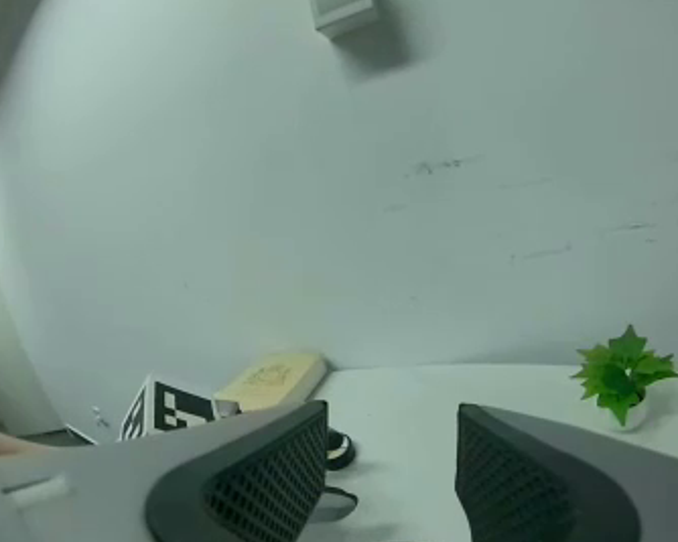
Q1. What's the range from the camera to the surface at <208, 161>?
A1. 54.2 centimeters.

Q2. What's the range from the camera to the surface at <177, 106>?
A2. 53.6 centimeters.

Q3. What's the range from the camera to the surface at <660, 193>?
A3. 27.3 centimeters.

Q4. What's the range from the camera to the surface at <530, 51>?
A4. 29.4 centimeters.

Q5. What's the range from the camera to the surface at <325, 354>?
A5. 57.4 centimeters.

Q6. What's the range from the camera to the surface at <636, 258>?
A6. 31.2 centimeters.

